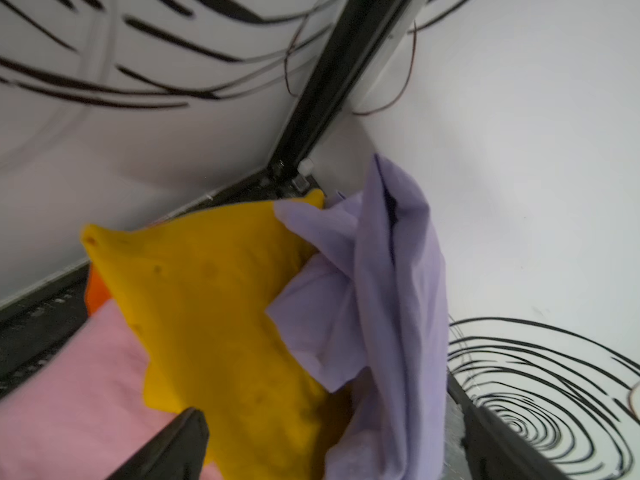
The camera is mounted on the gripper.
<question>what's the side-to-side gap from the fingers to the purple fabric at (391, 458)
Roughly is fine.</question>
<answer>Right 2 centimetres.</answer>
